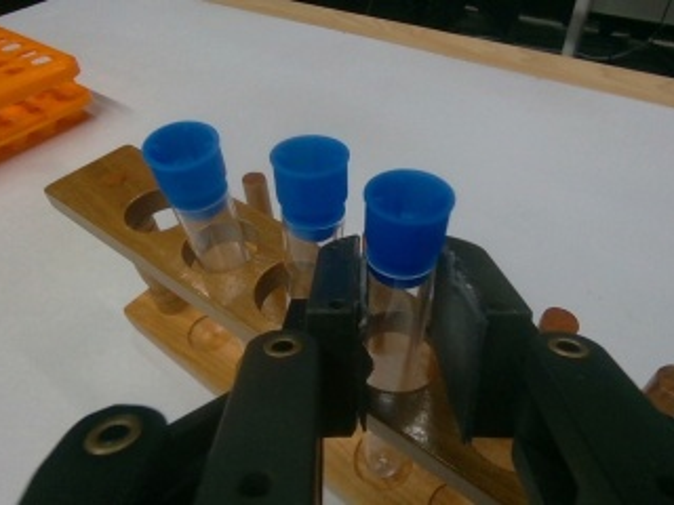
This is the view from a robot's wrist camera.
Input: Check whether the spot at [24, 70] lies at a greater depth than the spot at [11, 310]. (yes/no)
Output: Yes.
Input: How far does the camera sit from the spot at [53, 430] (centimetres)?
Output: 19.0cm.
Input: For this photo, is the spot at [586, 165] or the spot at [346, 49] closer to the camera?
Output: The spot at [586, 165].
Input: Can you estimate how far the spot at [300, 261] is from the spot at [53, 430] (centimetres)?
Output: 16.2cm.
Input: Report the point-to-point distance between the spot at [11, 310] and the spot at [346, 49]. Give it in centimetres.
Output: 34.2cm.
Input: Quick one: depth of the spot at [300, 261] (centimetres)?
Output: 9.2cm.
